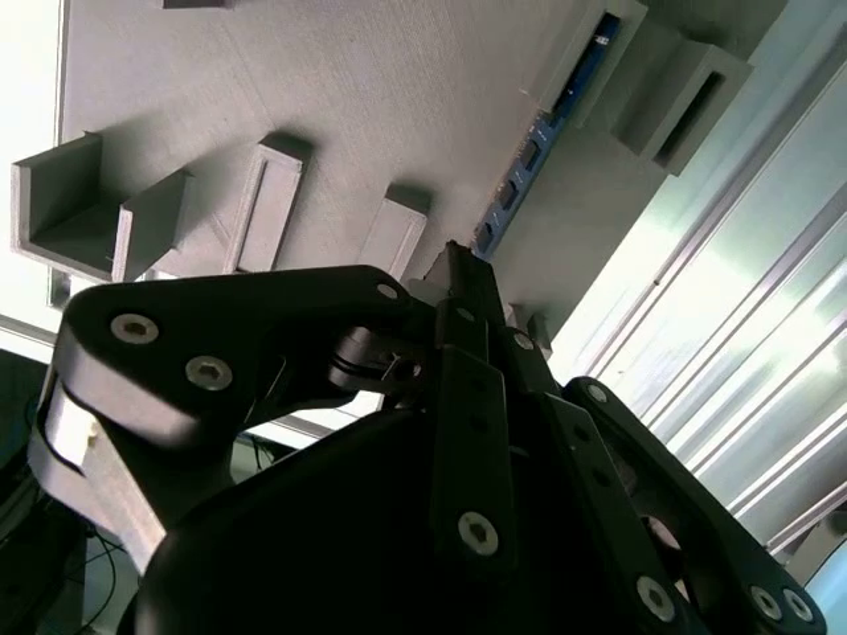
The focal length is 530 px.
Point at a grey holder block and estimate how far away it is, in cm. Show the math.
Location: (281, 158)
Opposite edges: (241, 200), (289, 215)
Size in the image = √((289 - 241)² + (215 - 200)²) = 50 px
True size ≈ 1.7 cm
Depth = focal length · true size / size in the image = 530 · 1.7 / 50 = 18.0 cm
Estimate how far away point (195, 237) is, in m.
0.208
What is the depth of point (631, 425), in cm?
11.1
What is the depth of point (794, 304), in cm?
21.8
